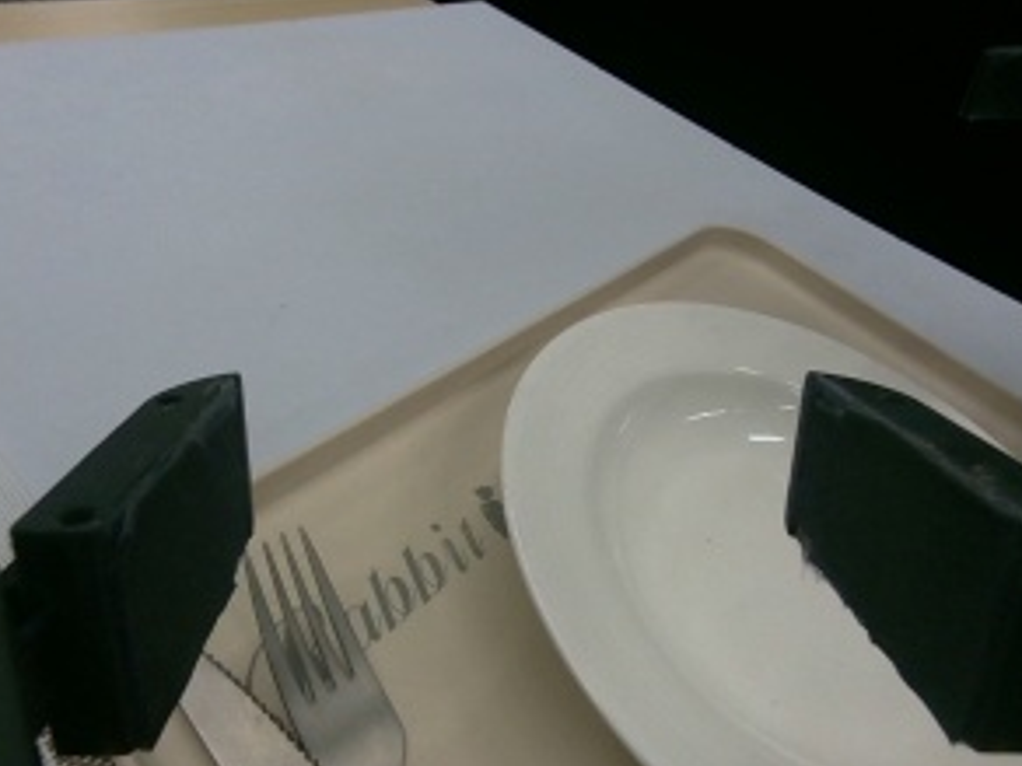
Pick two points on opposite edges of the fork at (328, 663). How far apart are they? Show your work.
True span ~ 2.1 cm
Edges: (282, 687), (357, 650)
Apparent span = sqrt((357 - 282)**2 + (687 - 650)**2) = 84 px
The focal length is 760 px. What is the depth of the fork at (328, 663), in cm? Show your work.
Depth = focal length * true span / apparent span = 760 * 2.1 / 84 = 19.0 cm
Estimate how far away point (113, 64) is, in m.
0.399
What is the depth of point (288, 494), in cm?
22.8
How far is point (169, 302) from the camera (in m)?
0.281
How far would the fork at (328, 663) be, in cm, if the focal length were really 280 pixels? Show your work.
Depth = focal length * true span / apparent span = 280 * 2.1 / 84 = 7.0 cm
